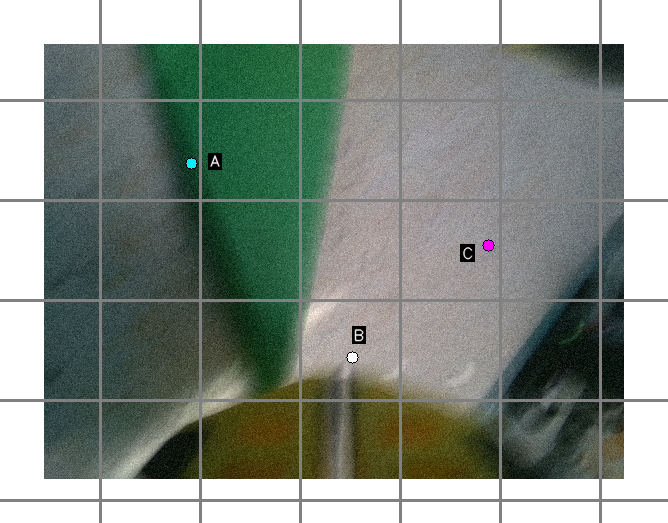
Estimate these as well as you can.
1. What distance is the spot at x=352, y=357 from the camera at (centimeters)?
The depth is 13 centimetres.
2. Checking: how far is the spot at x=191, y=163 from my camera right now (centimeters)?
It's about 7 centimetres away.
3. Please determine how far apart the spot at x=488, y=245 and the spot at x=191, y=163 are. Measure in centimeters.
Looks like 15 centimetres.
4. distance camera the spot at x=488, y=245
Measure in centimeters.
Looks like 18 centimetres.
